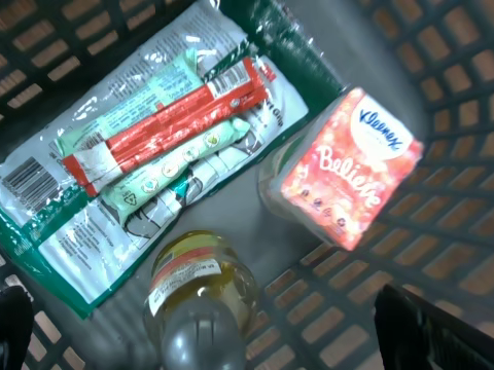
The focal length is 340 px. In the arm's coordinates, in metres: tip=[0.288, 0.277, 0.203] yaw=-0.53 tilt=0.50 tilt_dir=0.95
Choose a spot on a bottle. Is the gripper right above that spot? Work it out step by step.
Bottle: at (201, 302)
Spot straight below the gripper: (197, 264)
Error right in the image ≈ 0.001 m
Error up in the image ≈ -0.010 m
Image right, in the arm's axes = (cos(yaw), sin(yaw)) = (cos(-0.53), sin(-0.53)) = (0.863, -0.506)
Image up, in the arm's axes = (-sin(yaw), cos(yaw)) = (0.506, 0.863)
Move = error right × image right + error up × image up = 0.001 × (0.863, -0.506) + (-0.010) × (0.506, 0.863) = (-0.004, -0.009) m
Target = tip + move = (0.288, 0.277) + (-0.004, -0.009) = (0.284, 0.268) m
Distance to move = √((-0.004)² + (-0.009)²) = 0.010 m
Lined up (within 0.02 m)? 0.010 < 0.02, so yes
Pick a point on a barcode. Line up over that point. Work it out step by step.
Barcode: at (32, 184)
Spot straight below the gripper: (197, 264)
Error right in the image ≈ -0.124 m
Error up in the image ≈ 0.039 m
Image right, in the arm's axes = (cos(yaw), sin(yaw)) = (cos(-0.53), sin(-0.53)) = (0.863, -0.506)
Image up, in the arm's axes = (-sin(yaw), cos(yaw)) = (0.506, 0.863)
Move = error right × image right + error up × image up = -0.124 × (0.863, -0.506) + 0.039 × (0.506, 0.863) = (-0.087, 0.096) m
Target = tip + move = (0.288, 0.277) + (-0.087, 0.096) = (0.201, 0.373) m
Distance to move = √((-0.087)² + 0.096²) = 0.130 m
Lined up before moving (within 0.02 m)? 0.130 ≥ 0.02, so no
